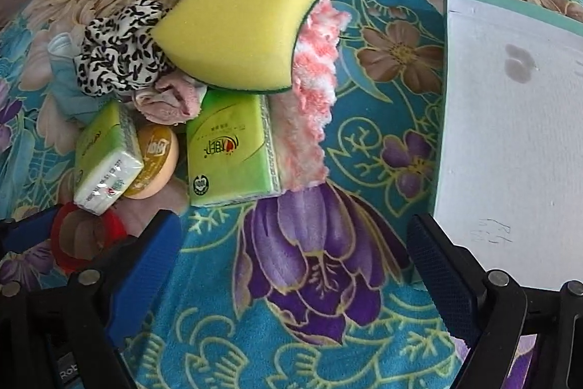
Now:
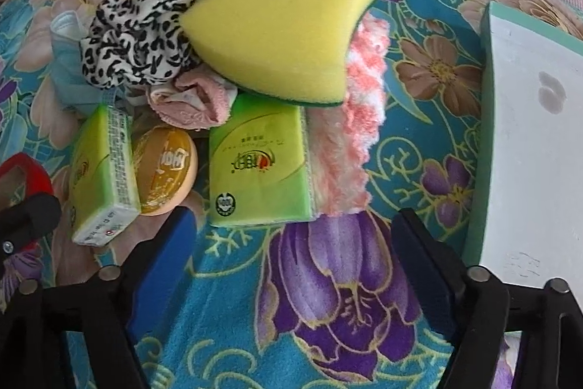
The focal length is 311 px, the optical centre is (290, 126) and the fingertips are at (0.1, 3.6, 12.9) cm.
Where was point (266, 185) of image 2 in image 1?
[232, 165]
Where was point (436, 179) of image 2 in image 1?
[396, 152]
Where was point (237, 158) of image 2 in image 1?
[209, 145]
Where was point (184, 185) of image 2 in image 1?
[165, 167]
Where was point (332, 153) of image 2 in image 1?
[291, 134]
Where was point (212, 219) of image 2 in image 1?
[192, 199]
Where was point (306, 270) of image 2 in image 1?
[275, 241]
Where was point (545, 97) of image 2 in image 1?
[513, 68]
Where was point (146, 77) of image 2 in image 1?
[130, 83]
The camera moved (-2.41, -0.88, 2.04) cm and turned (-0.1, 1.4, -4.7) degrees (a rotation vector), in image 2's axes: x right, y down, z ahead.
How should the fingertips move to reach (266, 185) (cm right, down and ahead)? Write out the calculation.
Match in image 1: (232, 165)
Lens distortion: small
Corrected for the turn = (232, 165) rotated by (0.1, -1.4, 4.7) degrees = (221, 159)
Disparity in x = 221 - 266 = -45 px
Pixels from centre = 221 - 290 = -69 px
Depth = (focal length * move right - pixels from centre * move ahead) / disparity = (311 * (-2.41) - (-69) * 2.04) / (-45) = (-749.51 - (-140.76)) / (-45) = -608.75 / (-45) = 13.5 cm
Right of the camera = (x - centre x) * depth / focal length = (266 - 290) * 13.5 / 311 = -1.0 cm
Down from the camera = (y - centre y) * depth / focal length = (185 - 126) * 13.5 / 311 = 2.6 cm
Offset = (right, down, depth) - fingertips = (-1.0, 2.6, 13.5) - (0.1, 3.6, 12.9) = (-1.1, -1.0, 0.6) cm
If I closed now, would that point be between the fingertips? maybe
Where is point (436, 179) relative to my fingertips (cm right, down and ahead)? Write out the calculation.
Match in image 1: (396, 152)
Lens distortion: too large to triangulate
Estimated depth ≈ 15.6 cm
Right of the camera ≈ 8.0 cm
Down from the camera ≈ 2.9 cm
Offset = (right, down, depth) - fingertips = (8.0, 2.9, 15.6) - (0.1, 3.6, 12.9) = (7.9, -0.7, 2.7) cm
If I closed now, would that point be between the fingertips? no
